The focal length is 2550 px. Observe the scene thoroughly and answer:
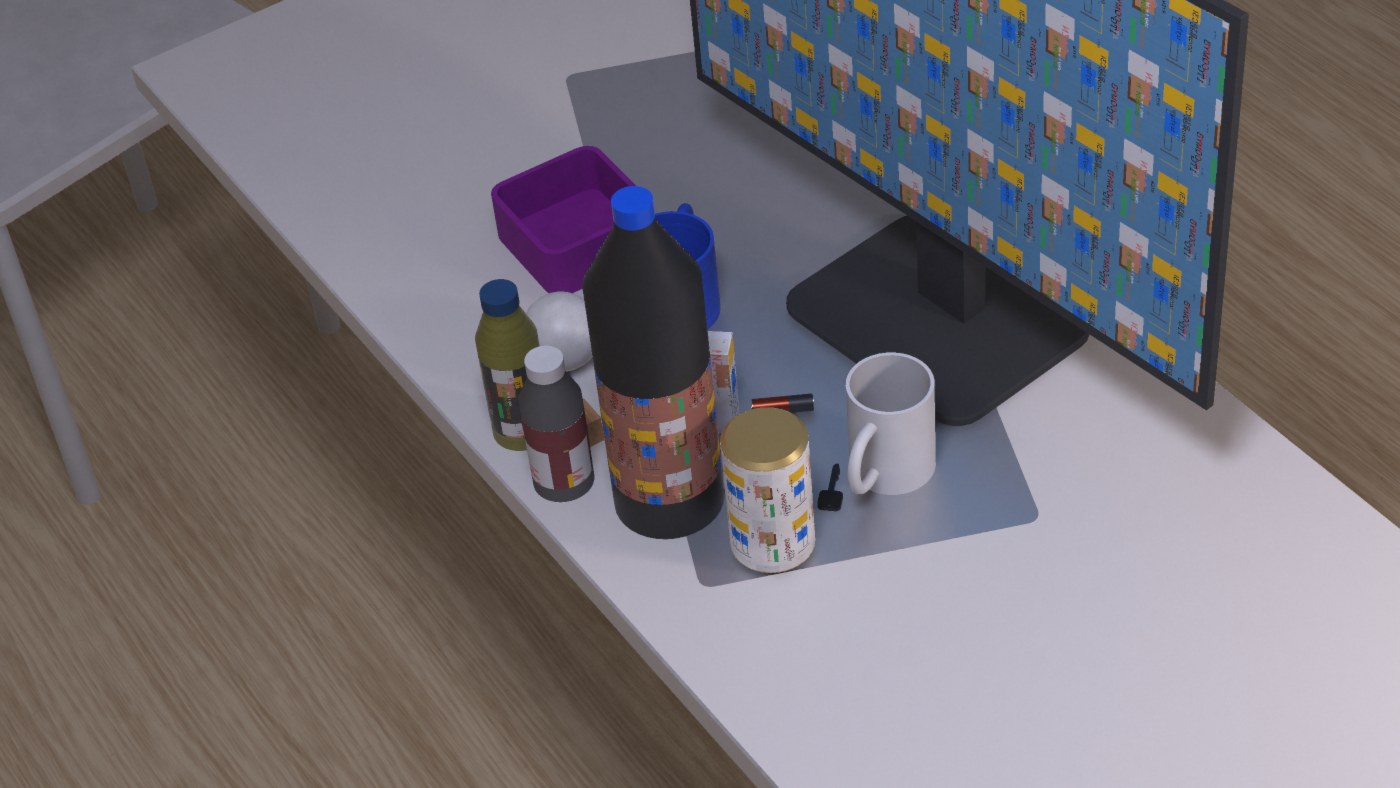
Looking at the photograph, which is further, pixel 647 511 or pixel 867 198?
pixel 867 198

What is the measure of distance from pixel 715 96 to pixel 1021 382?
1.578 ft

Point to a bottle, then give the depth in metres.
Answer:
[504,358], 2.006 metres

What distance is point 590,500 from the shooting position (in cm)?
203.4

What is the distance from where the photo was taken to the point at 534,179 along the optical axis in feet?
7.42

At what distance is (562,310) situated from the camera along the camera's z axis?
2.10 m

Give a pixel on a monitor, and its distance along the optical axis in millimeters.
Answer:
(1007, 175), 1953 millimeters

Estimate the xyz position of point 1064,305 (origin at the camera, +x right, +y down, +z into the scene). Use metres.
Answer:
(0.283, -0.069, 1.984)

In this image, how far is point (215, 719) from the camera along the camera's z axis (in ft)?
9.19

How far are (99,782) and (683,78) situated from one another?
1013mm

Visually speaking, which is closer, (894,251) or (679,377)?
(679,377)

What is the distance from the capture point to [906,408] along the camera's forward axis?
2033 mm

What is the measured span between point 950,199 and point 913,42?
0.14 meters

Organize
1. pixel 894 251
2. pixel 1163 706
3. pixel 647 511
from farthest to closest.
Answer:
pixel 894 251 > pixel 647 511 > pixel 1163 706

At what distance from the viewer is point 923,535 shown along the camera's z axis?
198.0cm

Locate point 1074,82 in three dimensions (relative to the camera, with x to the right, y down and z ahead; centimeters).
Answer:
(26.8, -22.3, 182.9)

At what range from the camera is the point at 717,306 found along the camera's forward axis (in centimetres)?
216.7

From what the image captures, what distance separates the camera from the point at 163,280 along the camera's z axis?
333.1 centimetres

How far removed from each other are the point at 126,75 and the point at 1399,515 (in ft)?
4.99
